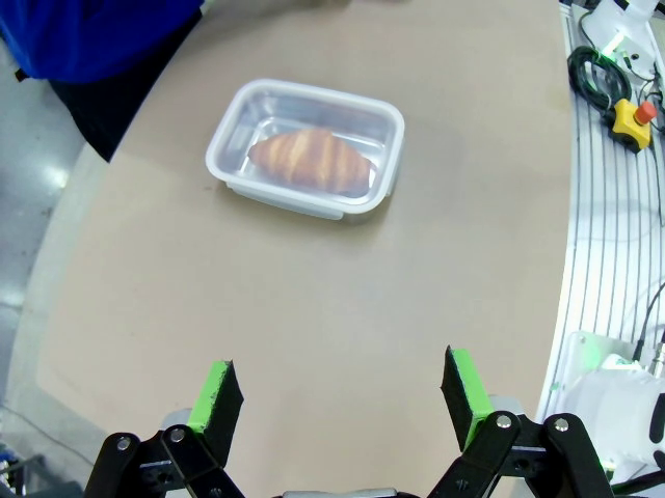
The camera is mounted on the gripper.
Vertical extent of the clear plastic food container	57 mm
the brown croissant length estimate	135 mm
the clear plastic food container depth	393 mm
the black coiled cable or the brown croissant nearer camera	The brown croissant
